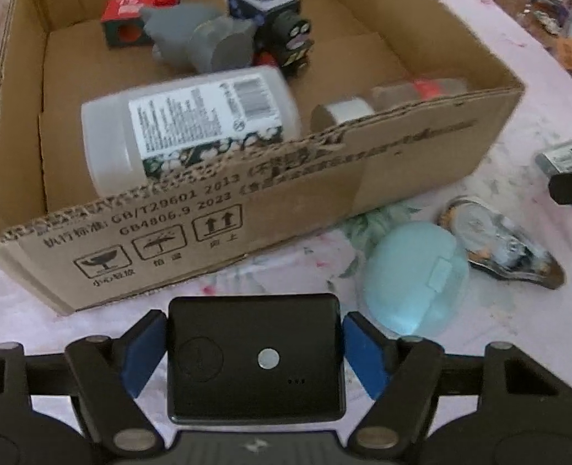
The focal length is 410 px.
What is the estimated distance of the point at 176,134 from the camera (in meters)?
0.141

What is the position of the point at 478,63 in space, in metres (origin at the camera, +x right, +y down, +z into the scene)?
(0.107, -0.092, 0.194)

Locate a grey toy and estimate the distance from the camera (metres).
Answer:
(200, 39), 0.201 metres

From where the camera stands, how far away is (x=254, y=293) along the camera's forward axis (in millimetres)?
193

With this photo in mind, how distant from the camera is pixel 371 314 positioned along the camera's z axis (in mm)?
183

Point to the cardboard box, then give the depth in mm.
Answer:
[173, 232], 150 mm

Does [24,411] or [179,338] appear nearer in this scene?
[24,411]

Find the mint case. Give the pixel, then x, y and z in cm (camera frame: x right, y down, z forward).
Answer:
(413, 276), at (5.8, 2.0, 17.9)

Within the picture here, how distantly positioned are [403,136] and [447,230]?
2.89 inches

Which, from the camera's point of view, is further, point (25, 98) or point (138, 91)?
point (25, 98)

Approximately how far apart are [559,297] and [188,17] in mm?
273

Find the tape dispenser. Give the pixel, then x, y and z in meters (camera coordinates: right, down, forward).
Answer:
(503,245), at (0.122, 0.008, 0.206)

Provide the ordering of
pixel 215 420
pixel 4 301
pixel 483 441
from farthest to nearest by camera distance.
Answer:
pixel 4 301 → pixel 215 420 → pixel 483 441

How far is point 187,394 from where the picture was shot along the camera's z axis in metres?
0.133

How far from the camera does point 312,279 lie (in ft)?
0.652

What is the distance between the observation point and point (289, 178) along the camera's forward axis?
152 millimetres

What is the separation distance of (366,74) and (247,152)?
15.4 centimetres

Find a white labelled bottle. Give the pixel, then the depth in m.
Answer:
(189, 127), 0.142 m

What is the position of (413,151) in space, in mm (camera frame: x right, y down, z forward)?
(57, -36, 174)

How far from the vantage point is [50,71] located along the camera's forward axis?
0.786ft

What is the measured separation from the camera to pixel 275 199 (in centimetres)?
16.1

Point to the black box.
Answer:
[255,358]

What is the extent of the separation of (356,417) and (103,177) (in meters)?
0.143
